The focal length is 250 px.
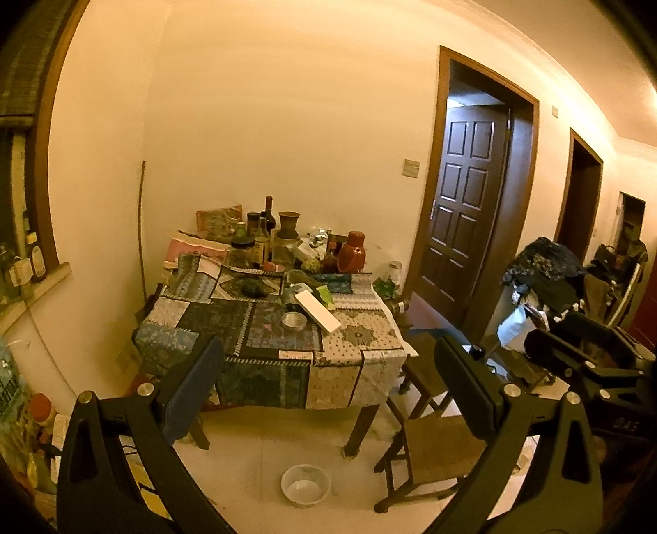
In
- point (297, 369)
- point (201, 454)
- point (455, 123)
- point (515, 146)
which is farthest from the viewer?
point (455, 123)

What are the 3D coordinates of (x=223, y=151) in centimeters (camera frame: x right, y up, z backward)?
(-47.0, 51.4, -99.7)

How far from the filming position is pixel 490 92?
3.718 feet

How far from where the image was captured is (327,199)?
1.154 meters

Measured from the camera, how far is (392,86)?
3.140ft

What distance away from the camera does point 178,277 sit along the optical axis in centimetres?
76.4

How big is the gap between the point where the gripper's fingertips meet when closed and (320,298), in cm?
63.1

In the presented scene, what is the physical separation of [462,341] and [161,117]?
8.071ft

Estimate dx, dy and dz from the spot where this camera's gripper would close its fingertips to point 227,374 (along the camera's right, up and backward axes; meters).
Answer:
(-0.251, -0.241, -0.427)

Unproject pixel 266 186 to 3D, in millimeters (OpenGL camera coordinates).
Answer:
(-278, 358, -1094)

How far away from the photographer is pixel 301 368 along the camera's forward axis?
0.571 m

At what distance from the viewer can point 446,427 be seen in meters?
0.643

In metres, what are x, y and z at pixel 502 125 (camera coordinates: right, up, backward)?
(1.275, 1.015, -1.305)

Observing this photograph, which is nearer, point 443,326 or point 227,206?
point 227,206

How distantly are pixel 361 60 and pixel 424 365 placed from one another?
1392 millimetres

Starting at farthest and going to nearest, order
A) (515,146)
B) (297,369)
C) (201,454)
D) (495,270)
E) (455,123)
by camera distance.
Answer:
(455,123) > (495,270) > (515,146) > (201,454) > (297,369)

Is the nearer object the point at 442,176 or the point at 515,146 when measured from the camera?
the point at 515,146

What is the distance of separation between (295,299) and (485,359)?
61.91 inches

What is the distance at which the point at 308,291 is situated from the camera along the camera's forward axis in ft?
2.409

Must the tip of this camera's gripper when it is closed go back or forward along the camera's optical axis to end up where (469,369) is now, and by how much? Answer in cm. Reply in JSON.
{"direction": "back", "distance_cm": 4.8}

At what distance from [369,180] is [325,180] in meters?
0.207

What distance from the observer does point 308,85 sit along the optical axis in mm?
923

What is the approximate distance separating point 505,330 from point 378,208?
3.580 feet

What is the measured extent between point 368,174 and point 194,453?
151.7cm

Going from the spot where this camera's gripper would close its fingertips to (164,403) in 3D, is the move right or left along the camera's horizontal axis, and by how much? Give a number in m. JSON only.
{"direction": "left", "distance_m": 0.056}

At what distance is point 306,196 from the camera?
1.138 meters

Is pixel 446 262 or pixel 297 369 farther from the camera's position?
pixel 446 262
